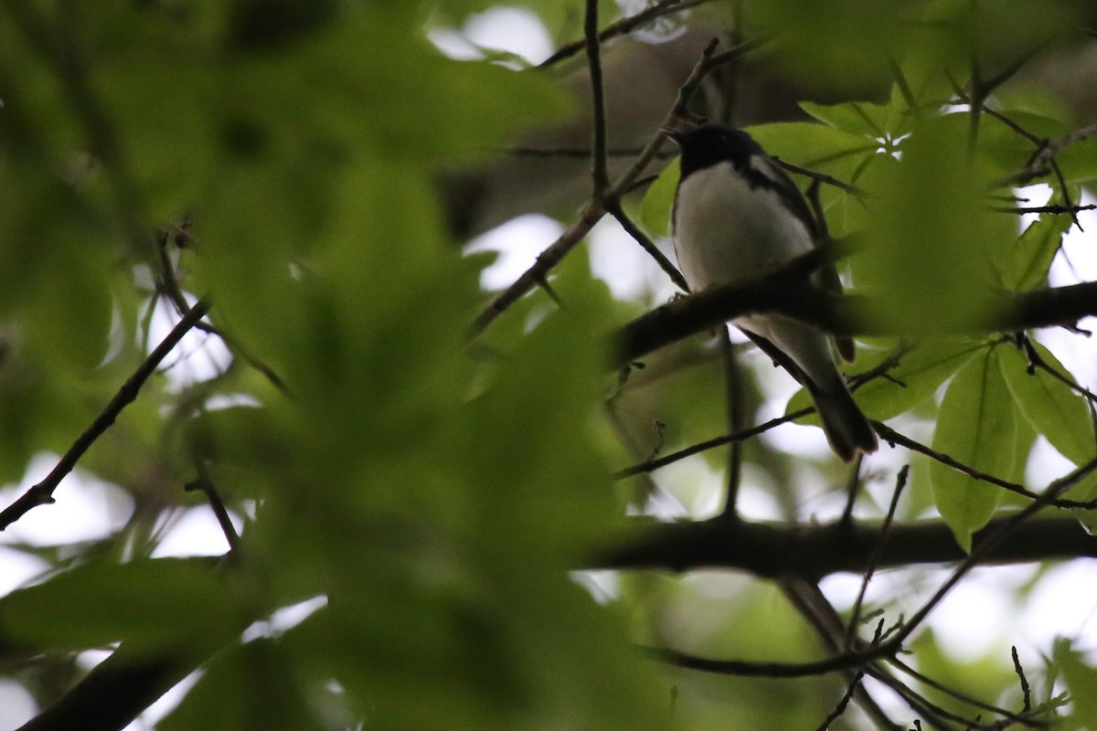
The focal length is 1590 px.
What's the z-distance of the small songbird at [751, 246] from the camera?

The distance from the camera to the small songbird at [751, 246] is 23.0 in.

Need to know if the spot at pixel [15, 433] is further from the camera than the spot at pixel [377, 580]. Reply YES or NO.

YES

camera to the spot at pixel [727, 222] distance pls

The spot at pixel [727, 222] appears at a camera distance of 23.0 in.

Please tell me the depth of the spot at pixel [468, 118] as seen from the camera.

The distance between the lens and the spot at pixel [468, 118] is 11.3 in.

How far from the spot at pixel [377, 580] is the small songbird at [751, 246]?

The distance of the small songbird at [751, 246] from the spot at pixel [377, 580] is about 13.2 in.

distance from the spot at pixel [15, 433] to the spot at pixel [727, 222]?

The distance of the spot at pixel [15, 433] from the spot at pixel [727, 222] is about 10.4 in.

